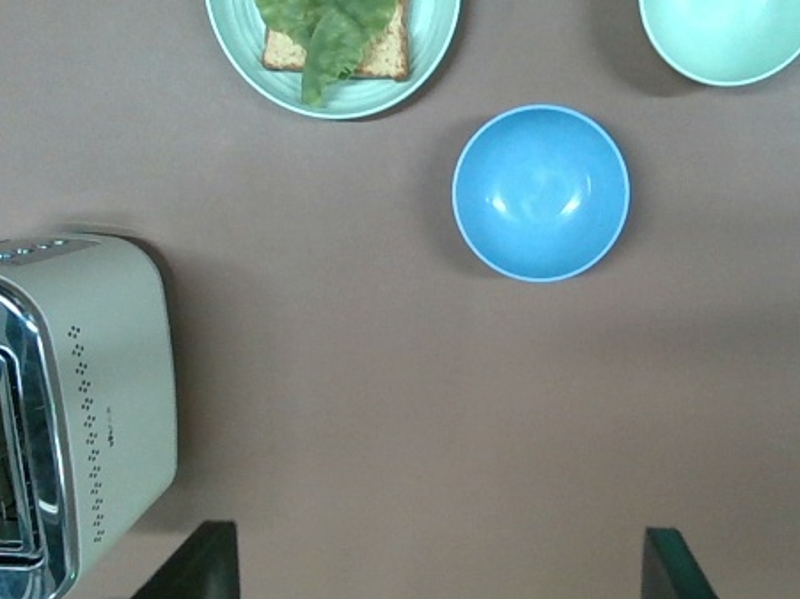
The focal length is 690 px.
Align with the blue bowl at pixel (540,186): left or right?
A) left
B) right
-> B) right
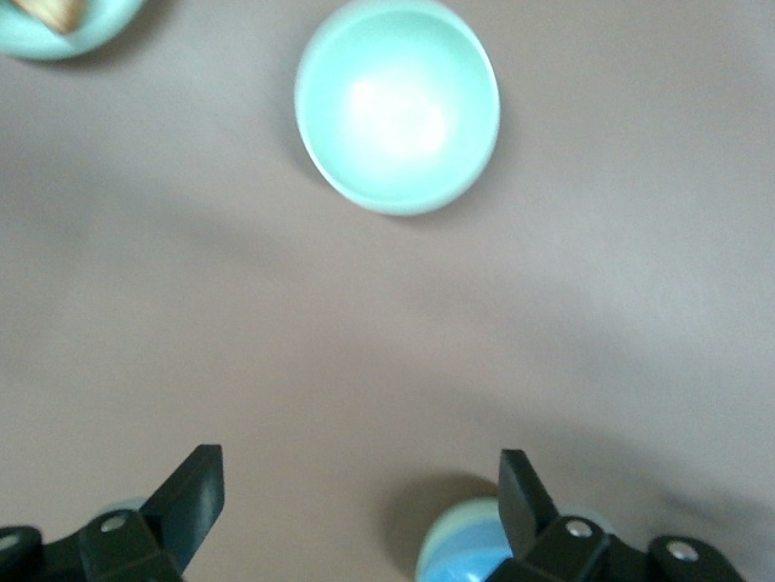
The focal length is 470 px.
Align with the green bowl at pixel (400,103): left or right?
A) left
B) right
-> B) right
